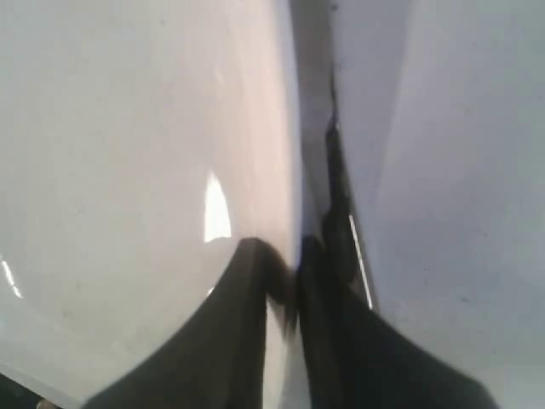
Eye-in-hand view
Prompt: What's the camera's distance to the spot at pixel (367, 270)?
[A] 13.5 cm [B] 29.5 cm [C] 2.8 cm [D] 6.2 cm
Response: A

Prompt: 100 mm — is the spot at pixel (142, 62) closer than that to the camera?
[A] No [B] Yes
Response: A

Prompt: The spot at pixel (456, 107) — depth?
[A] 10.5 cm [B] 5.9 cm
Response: A

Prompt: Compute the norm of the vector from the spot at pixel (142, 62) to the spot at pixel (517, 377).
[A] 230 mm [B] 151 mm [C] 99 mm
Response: B

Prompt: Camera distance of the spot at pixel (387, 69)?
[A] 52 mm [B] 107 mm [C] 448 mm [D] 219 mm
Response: B

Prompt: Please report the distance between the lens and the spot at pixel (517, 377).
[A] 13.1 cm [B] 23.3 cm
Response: A

